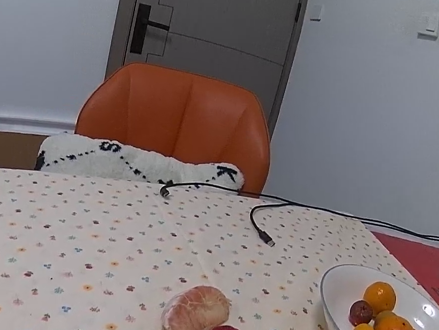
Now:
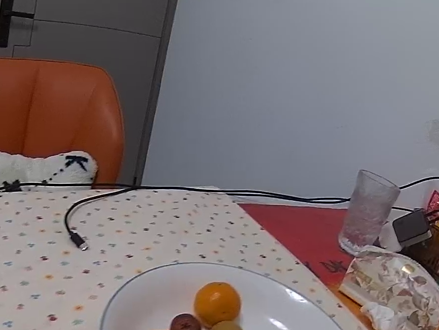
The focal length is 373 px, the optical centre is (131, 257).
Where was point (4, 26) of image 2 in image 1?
[140, 33]
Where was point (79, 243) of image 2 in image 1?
[267, 240]
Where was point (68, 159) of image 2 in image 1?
[219, 169]
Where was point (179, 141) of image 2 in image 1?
[293, 167]
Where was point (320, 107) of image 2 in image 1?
[429, 153]
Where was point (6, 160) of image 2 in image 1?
[162, 160]
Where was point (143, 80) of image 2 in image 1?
[264, 104]
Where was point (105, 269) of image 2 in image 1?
[292, 263]
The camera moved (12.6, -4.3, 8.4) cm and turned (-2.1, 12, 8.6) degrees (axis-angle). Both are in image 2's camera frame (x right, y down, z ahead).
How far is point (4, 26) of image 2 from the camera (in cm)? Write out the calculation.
In image 1: (140, 33)
Lens distortion: too large to triangulate
Depth by eye ≈ 127.7 cm
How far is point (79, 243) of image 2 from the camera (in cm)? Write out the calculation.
In image 1: (267, 240)
Lens distortion: too large to triangulate
Depth by eye ≈ 39.6 cm
